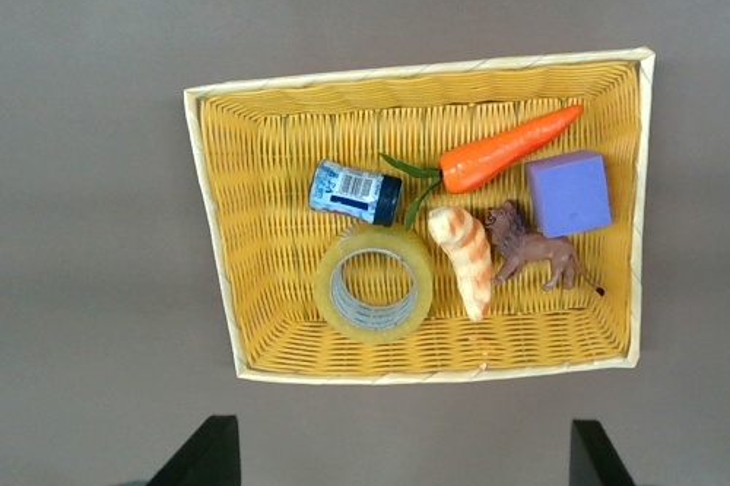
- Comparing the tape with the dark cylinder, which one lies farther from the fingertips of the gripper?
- the tape
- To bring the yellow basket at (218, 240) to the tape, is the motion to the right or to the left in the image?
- right
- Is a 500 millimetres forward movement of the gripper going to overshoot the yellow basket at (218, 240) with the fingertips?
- yes
